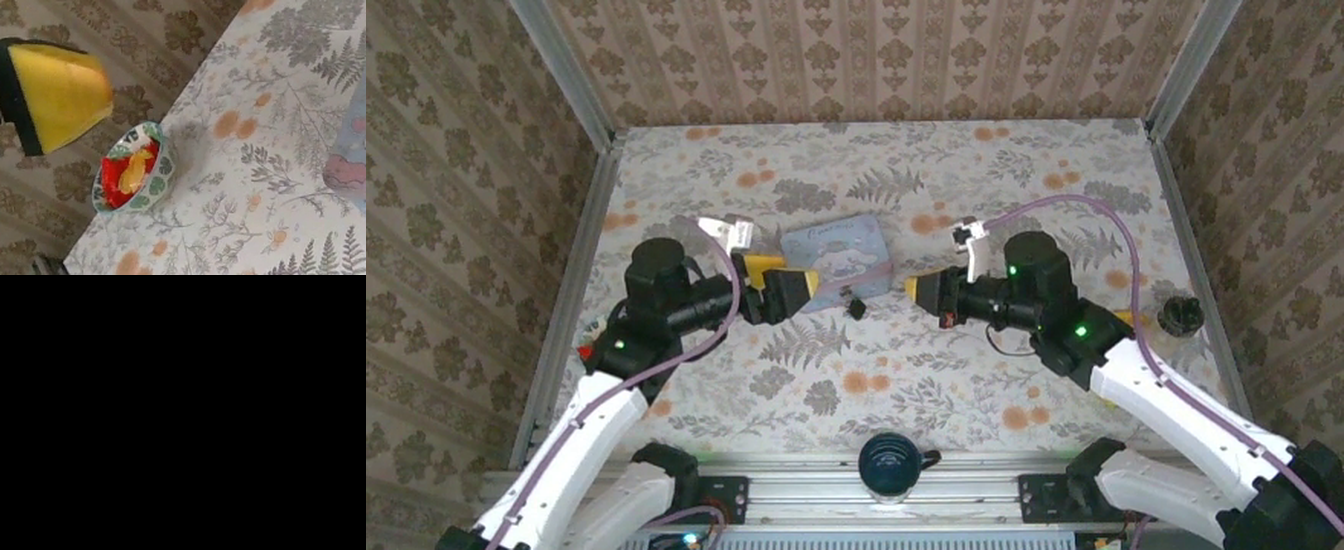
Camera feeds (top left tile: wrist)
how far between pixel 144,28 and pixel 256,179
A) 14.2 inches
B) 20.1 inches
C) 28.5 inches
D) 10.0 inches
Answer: A
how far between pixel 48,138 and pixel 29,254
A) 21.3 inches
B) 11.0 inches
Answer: A
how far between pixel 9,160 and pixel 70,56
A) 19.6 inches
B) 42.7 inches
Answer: A
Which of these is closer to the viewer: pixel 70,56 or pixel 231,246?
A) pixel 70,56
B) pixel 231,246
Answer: A
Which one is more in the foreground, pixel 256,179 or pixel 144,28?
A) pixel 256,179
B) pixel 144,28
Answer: A
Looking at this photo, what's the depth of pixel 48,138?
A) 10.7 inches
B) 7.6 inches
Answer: A
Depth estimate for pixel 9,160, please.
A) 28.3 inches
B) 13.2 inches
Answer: A
